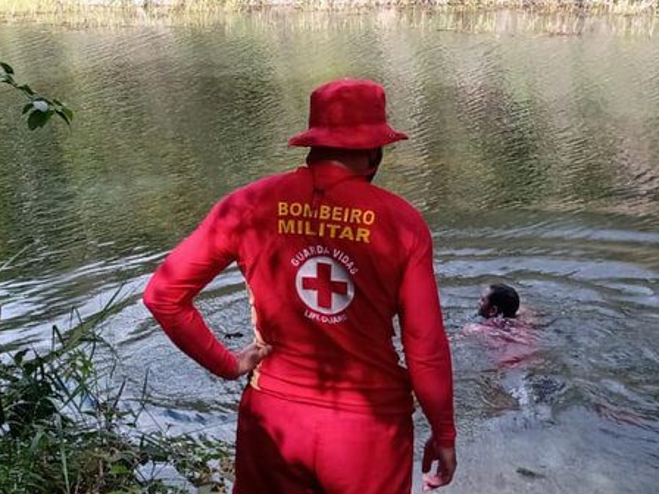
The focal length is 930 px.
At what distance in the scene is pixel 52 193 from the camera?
9.27 meters

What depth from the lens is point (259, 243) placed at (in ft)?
7.90

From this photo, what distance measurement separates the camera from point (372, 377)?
7.78 feet

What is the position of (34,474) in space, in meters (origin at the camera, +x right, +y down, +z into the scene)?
(-1.10, 0.85, 3.41)

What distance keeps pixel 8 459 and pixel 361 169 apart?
2.03m

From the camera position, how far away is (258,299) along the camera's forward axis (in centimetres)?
244

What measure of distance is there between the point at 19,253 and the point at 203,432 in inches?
117

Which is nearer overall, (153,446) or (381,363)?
(381,363)

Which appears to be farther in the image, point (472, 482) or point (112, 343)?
point (112, 343)

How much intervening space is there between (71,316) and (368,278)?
13.4 feet

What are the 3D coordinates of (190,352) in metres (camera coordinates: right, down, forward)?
(-0.39, 0.29, 2.58)

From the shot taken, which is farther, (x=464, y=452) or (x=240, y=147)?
(x=240, y=147)

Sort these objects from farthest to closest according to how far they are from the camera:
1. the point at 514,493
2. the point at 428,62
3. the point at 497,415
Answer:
the point at 428,62 > the point at 497,415 > the point at 514,493

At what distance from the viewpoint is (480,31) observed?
18.2 metres

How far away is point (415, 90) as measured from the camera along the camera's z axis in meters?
13.4

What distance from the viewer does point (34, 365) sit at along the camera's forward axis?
4.34 meters

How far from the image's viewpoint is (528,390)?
540 centimetres

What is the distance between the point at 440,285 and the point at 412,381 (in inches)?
179

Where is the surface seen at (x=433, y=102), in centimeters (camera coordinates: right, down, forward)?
(140, -197, 1268)

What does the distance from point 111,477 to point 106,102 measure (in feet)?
34.5

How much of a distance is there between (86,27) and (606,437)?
771 inches

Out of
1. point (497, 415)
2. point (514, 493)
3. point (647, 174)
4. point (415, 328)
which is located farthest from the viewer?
point (647, 174)

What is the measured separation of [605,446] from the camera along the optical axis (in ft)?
15.5
